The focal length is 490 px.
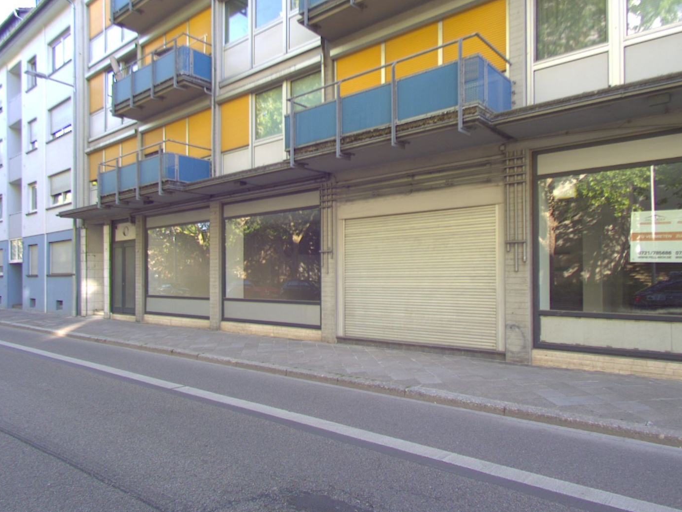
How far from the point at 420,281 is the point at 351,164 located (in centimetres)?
259

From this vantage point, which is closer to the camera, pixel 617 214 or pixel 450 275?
pixel 450 275

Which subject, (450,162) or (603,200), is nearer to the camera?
(450,162)

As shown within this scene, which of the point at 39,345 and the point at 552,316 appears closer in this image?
the point at 552,316

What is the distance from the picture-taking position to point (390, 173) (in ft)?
31.9

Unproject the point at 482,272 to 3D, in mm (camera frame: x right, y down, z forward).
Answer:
(2423, 284, 8550)

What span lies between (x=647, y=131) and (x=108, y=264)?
15.9 metres

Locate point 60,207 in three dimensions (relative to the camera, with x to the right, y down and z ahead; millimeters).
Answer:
(-11392, -1936, 19328)

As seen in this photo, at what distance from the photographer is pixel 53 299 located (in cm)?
1980

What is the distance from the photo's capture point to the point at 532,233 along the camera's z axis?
797 cm

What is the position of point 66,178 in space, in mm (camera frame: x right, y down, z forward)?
(-11189, -3067, 19382)

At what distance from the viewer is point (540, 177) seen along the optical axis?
7983mm

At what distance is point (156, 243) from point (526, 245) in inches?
468

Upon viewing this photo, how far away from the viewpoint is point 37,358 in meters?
9.52

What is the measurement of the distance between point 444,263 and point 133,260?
434 inches

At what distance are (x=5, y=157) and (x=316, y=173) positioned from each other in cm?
2159

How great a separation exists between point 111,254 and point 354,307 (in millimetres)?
10592

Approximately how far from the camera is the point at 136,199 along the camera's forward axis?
1299cm

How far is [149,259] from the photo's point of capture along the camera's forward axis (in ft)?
51.1

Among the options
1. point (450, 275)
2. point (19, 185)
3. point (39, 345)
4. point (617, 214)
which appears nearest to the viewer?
point (450, 275)

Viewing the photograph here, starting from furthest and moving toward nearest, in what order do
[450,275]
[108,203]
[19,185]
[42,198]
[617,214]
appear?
1. [19,185]
2. [42,198]
3. [108,203]
4. [617,214]
5. [450,275]

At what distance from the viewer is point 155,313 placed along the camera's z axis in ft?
49.0

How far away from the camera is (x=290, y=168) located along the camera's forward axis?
32.9ft
